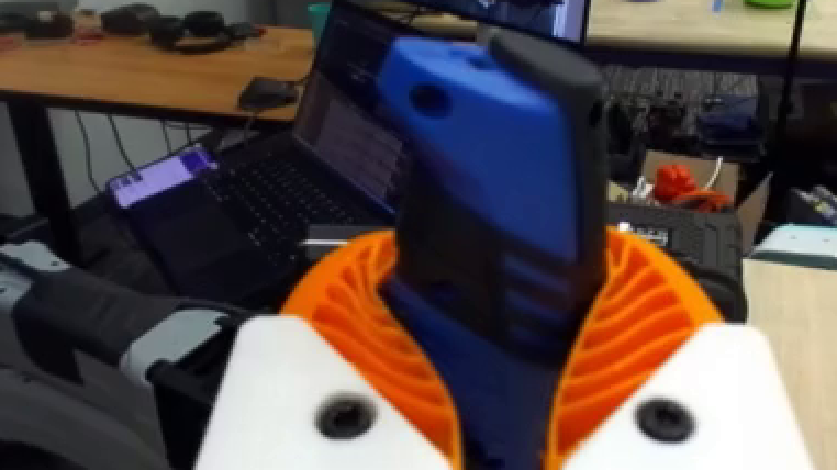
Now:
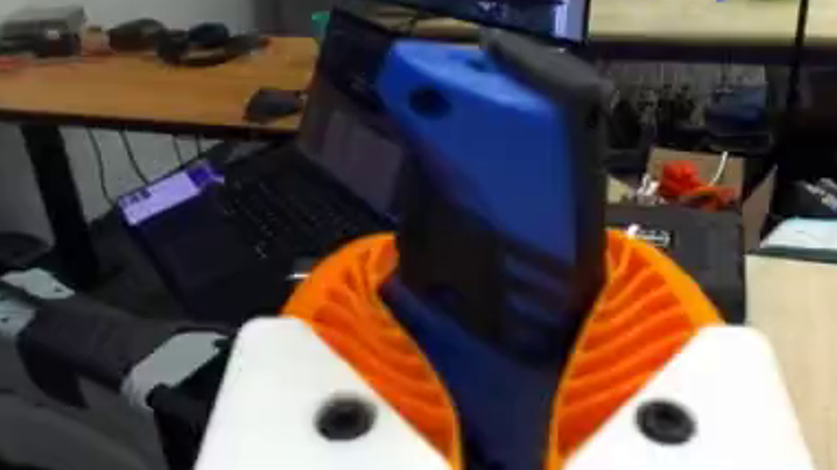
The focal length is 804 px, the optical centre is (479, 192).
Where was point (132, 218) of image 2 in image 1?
[124, 201]
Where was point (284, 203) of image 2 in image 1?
[279, 190]
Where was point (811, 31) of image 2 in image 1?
[806, 43]
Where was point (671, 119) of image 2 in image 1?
[662, 126]
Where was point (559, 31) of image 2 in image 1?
[557, 32]
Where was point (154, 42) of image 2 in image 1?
[148, 28]
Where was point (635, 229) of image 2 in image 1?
[630, 229]
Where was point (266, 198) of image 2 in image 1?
[261, 185]
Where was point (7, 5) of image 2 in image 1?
out of view
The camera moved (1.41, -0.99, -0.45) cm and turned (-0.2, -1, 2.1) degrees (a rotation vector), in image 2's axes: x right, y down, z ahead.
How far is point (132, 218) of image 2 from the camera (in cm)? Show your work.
In image 1: (124, 201)
Lens distortion: small
With the camera's turn undone = (124, 201) rotated by (0.2, 1, -2.1) degrees = (141, 211)
Parallax in x = 141 − 132 = 9 px, too small to triangulate
Depth by eye ≈ 107.2 cm
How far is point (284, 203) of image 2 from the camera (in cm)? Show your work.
In image 1: (279, 190)
Lens distortion: small
With the camera's turn undone = (279, 190) rotated by (0.2, 1, -2.1) degrees = (294, 194)
Parallax in x = 294 − 284 = 10 px
Pixels from centre = 294 − 479 = -185 px
Depth = (focal length × move right − pixels from centre × move ahead) ÷ parallax = (804 × 1.41 − (-185) × (-0.45)) ÷ 10 = (1133.64 − 83.25) ÷ 10 = 1050.39 ÷ 10 = 105.0 cm
